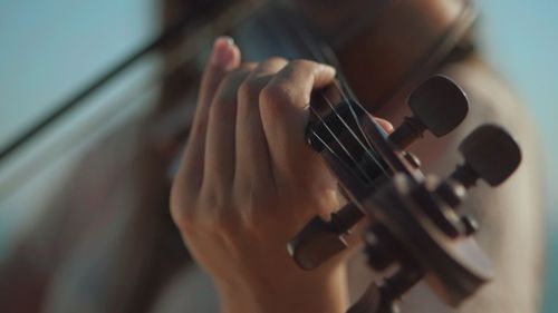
The estimated width of the black tuning peg at x=482, y=162 is 2.1 centimetres.
The scene depth at the black tuning peg at x=482, y=162 is 52.6 centimetres.
